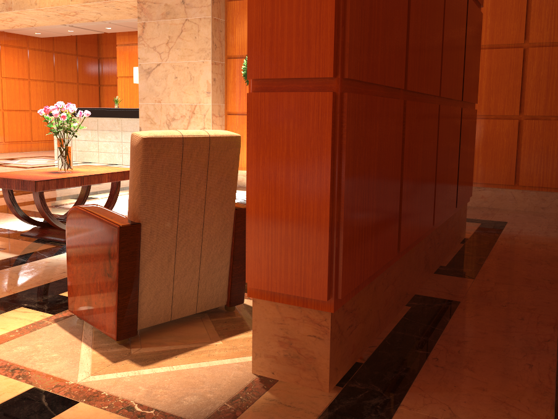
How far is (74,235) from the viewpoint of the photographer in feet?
8.74

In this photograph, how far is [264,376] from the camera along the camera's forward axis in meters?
2.23

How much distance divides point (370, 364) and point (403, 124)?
112 centimetres

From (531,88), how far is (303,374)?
5.17 meters

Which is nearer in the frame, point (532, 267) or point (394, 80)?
point (394, 80)

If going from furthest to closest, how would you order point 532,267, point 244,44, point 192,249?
point 244,44 > point 532,267 > point 192,249

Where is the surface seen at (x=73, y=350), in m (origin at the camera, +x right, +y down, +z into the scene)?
(-0.90, 0.62, 2.45)

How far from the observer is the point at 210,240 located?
2.69m

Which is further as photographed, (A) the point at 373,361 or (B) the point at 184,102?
(B) the point at 184,102

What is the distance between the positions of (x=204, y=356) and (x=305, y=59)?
52.5 inches

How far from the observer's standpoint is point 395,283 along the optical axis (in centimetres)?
283

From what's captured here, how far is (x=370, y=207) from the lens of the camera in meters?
2.24

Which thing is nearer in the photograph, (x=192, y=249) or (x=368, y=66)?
(x=368, y=66)

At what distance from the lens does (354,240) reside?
2.10 meters

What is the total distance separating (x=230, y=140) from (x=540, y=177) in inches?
187

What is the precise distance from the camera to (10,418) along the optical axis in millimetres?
1910

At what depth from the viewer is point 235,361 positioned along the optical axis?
2.36 metres

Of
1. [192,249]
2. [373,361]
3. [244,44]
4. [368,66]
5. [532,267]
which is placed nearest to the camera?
[368,66]

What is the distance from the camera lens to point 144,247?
244 cm

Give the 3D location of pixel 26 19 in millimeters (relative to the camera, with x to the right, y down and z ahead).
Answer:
(-4668, -3506, 10053)

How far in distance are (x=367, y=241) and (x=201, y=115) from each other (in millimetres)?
5910

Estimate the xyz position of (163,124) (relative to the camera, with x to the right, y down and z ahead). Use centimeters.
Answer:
(-171, -126, 812)

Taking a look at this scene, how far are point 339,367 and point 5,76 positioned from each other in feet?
45.9
